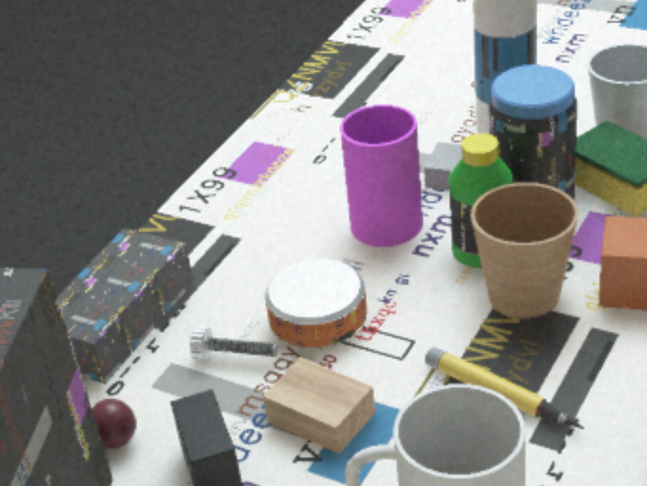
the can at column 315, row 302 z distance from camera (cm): 103
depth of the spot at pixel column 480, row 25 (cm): 119
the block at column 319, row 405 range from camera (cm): 95
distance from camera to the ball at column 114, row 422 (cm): 95
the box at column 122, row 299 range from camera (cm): 105
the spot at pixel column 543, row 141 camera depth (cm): 109
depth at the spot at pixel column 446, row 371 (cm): 99
